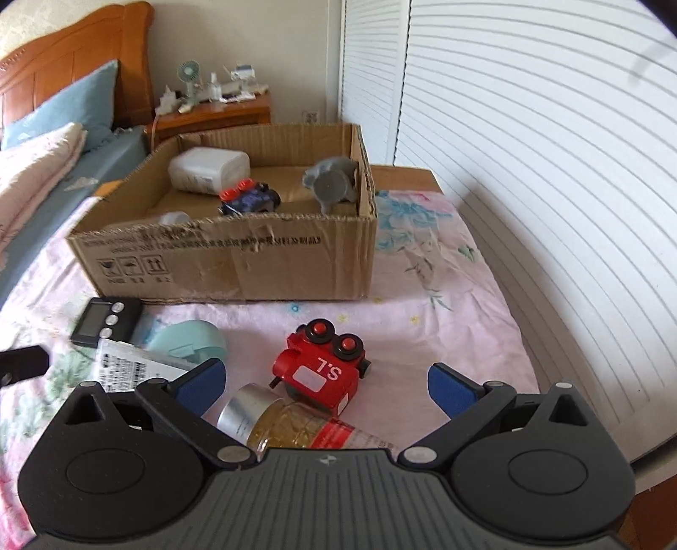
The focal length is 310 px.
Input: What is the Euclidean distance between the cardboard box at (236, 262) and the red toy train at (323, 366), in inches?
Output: I get 3.7 inches.
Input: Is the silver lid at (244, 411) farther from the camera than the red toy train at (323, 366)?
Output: No.
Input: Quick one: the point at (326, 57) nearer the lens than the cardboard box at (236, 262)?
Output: No.
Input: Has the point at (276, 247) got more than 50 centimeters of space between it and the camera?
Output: No.
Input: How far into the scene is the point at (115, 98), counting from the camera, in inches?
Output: Around 35.2 inches.
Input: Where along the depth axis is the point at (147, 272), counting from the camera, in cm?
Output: Its depth is about 22.0 centimeters.
